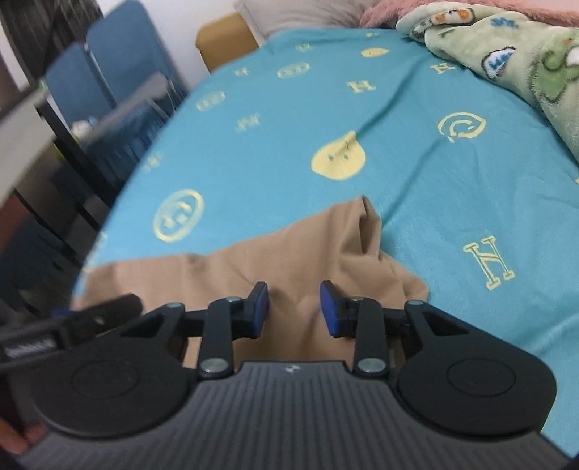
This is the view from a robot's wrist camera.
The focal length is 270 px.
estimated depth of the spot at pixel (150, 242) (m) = 0.297
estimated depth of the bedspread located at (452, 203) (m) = 0.221
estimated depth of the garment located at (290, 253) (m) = 0.160
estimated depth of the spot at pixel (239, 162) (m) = 0.345
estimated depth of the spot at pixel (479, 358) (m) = 0.051
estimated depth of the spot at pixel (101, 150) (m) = 0.844
